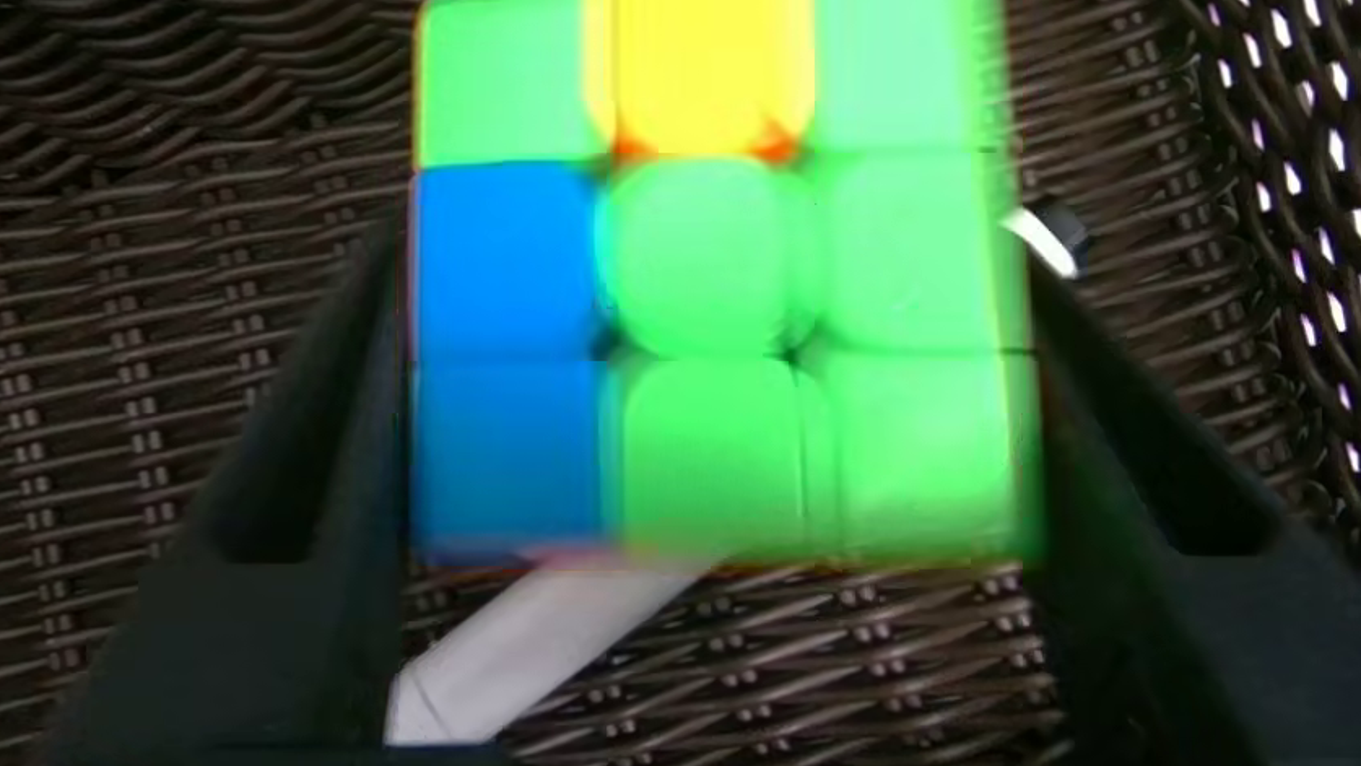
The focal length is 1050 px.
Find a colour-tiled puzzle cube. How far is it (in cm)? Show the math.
Location: (726, 353)
Edge pixels: (411, 270), (1021, 261)
Span in the image = √((1021 - 411)² + (270 - 261)²) = 610 px
Physical span ≈ 5.8 cm
Depth = focal length · physical span / span in the image = 1050 · 5.8 / 610 = 10.0 cm
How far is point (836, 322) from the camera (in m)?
0.10
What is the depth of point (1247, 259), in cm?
17.4
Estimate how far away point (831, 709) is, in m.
0.17
